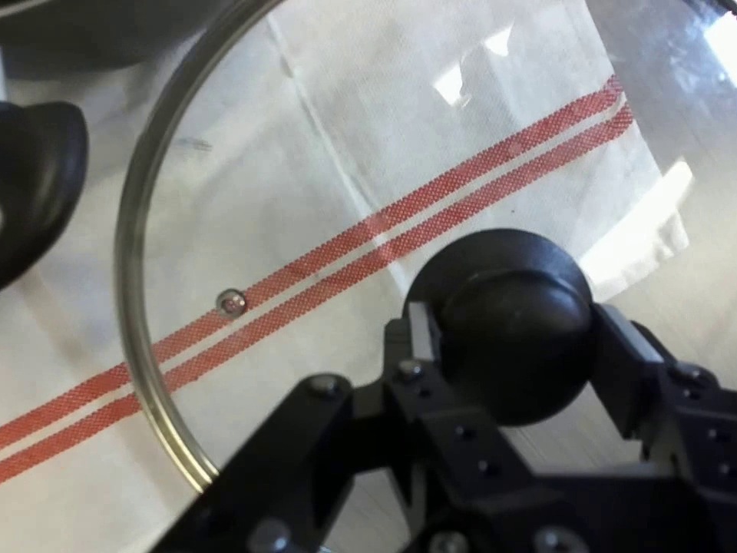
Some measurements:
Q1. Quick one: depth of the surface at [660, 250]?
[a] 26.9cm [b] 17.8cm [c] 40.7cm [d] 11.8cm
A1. [a]

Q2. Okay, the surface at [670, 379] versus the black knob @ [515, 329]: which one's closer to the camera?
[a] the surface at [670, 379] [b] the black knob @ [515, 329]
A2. [a]

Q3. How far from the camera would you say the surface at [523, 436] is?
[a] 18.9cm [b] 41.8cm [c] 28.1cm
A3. [c]

